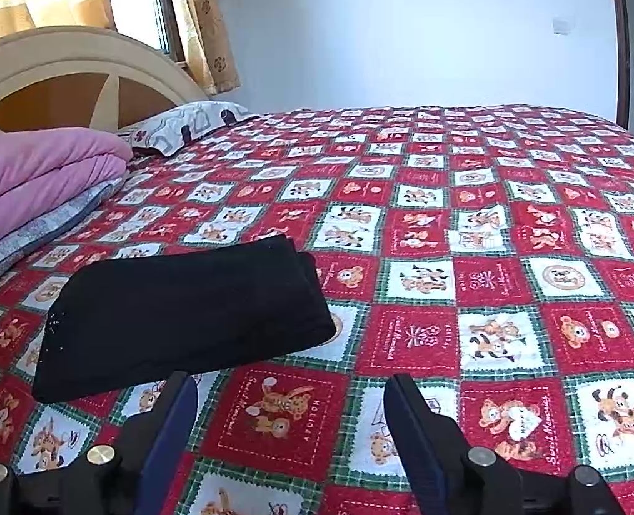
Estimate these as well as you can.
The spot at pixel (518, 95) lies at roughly 194 centimetres from the camera.
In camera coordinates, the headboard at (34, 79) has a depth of 83 centimetres.
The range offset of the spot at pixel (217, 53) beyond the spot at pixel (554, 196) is 114 centimetres.
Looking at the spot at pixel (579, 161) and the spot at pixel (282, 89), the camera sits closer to the spot at pixel (579, 161).
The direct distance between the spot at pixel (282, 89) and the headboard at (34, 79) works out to 166 centimetres.
